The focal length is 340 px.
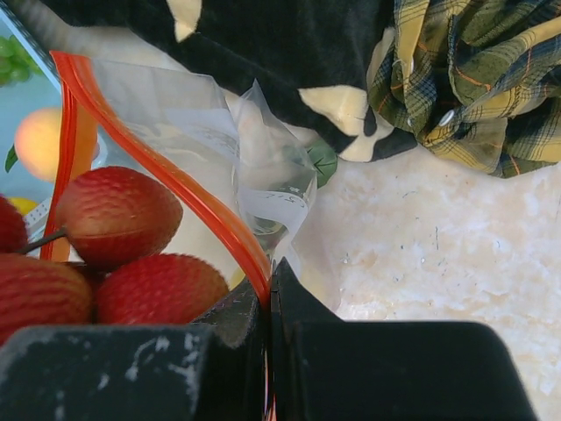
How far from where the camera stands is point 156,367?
0.03m

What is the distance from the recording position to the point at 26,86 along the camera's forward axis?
1.271ft

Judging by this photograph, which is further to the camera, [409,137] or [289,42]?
[409,137]

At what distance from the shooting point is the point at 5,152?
381mm

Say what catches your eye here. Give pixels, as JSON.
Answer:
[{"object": "zip-top bag", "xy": [263, 166]}, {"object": "zipper", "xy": [210, 216]}]

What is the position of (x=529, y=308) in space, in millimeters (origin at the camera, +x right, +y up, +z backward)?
(262, -100, -357)

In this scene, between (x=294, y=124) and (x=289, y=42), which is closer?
(x=289, y=42)

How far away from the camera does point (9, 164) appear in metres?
0.38

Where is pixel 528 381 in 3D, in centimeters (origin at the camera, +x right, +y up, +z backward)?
(25.6, -17.4, -35.0)

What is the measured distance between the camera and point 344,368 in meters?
0.03

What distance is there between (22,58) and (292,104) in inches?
12.07

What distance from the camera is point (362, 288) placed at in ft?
1.19

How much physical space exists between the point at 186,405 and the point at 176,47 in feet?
1.16

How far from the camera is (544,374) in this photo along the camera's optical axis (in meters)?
0.35

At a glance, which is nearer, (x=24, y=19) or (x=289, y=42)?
(x=289, y=42)

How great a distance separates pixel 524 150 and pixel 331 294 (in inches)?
9.39

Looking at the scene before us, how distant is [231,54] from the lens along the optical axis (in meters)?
0.31

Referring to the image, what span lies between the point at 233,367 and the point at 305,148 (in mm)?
335
